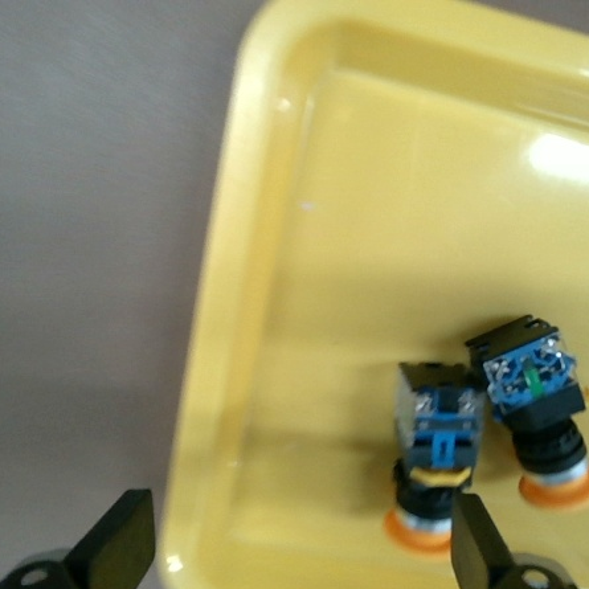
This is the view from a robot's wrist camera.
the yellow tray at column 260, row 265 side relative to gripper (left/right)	Left.
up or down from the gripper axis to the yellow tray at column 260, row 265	Up.
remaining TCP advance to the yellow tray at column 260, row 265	5.4 cm.
